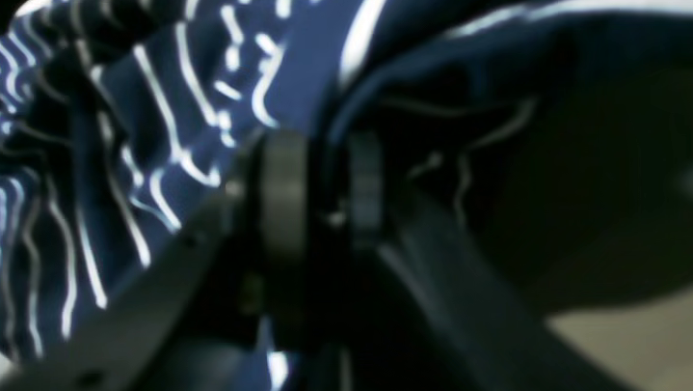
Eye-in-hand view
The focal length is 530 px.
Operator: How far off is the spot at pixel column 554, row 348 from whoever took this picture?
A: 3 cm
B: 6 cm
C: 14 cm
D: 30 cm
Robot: B
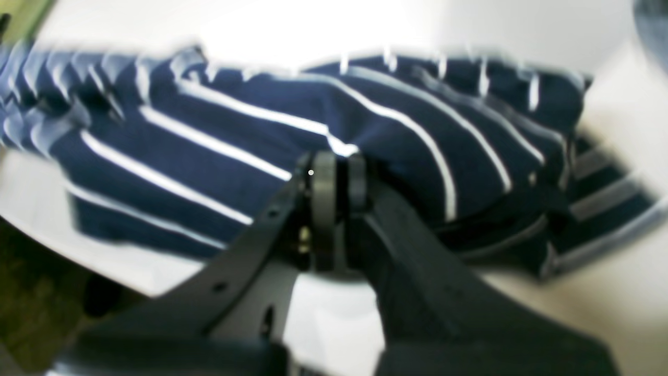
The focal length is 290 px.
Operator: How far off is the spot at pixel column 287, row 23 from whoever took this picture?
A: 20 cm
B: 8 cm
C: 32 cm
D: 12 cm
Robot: C
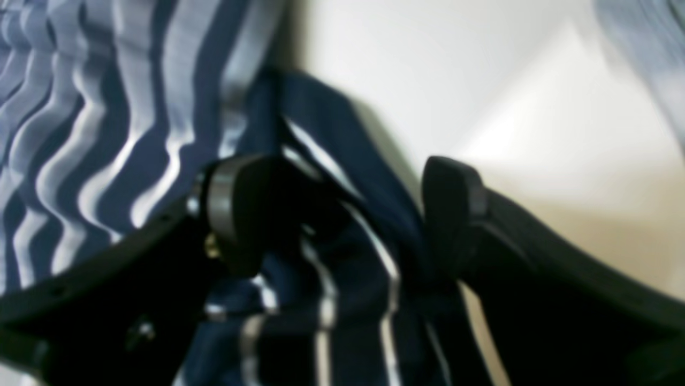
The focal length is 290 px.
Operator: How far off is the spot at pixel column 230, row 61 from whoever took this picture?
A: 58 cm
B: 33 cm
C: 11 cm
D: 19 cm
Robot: C
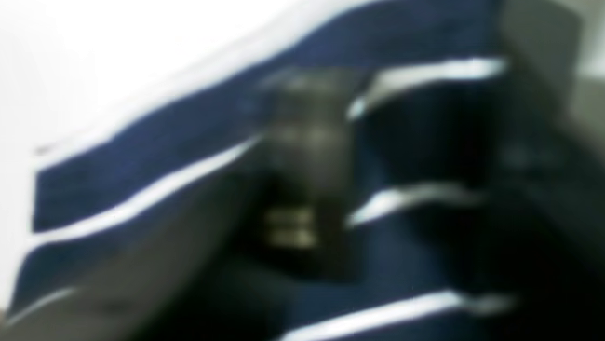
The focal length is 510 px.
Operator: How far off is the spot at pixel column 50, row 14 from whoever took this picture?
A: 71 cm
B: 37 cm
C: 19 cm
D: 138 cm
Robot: C
